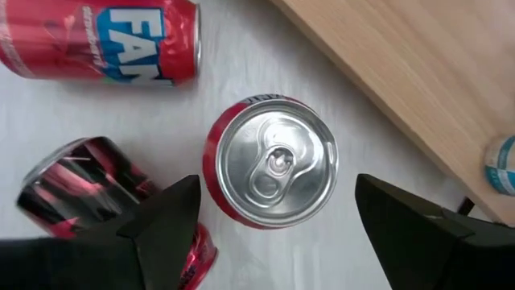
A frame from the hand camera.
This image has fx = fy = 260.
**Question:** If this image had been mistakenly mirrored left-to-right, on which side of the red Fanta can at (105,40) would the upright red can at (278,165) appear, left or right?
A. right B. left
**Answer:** B

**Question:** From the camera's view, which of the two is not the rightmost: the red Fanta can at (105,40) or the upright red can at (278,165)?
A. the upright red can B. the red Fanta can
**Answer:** B

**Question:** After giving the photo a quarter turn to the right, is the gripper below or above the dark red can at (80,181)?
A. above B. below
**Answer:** B

